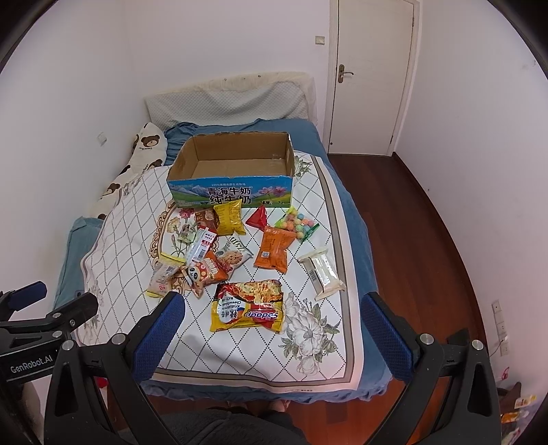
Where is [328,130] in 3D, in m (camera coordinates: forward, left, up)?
(1.718, -0.482, 0.898)

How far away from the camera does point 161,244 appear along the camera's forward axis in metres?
0.496

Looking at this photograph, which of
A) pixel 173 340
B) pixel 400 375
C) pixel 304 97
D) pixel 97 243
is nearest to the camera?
pixel 400 375

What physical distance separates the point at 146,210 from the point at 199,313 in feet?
1.206

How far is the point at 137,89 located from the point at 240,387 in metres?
2.131

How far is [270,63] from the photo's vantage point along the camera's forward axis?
3.968 feet

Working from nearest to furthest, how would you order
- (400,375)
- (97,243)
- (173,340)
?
(400,375), (173,340), (97,243)

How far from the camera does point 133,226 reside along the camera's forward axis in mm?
532

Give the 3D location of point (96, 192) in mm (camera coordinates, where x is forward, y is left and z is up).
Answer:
(963, 1122, 241)

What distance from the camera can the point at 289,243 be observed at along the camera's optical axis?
0.473 m

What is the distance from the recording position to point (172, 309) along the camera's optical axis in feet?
0.329

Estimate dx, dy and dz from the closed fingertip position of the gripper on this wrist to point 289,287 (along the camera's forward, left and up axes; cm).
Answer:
(29.6, -2.9, -8.0)

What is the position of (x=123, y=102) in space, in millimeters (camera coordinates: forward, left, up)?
(1116, 1196, 1015)

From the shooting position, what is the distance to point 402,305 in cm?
98.5

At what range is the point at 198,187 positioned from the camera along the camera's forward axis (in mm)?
470

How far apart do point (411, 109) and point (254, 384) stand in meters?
2.197

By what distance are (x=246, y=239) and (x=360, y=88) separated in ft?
5.468

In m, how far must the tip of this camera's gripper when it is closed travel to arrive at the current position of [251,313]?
0.271

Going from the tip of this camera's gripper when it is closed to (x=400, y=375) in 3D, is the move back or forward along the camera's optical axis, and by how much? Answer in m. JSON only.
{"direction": "back", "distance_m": 0.063}

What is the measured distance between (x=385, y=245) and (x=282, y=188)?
3.449 ft

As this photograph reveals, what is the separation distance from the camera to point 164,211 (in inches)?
21.77

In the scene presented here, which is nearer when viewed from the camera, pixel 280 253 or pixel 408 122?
pixel 280 253

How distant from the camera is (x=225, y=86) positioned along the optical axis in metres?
1.314

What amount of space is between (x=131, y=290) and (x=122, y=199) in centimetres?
38.7

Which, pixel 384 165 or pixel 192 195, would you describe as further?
pixel 384 165

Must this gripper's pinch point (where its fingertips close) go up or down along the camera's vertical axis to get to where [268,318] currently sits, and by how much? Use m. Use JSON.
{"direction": "down", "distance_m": 0.125}

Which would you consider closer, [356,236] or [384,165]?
[356,236]
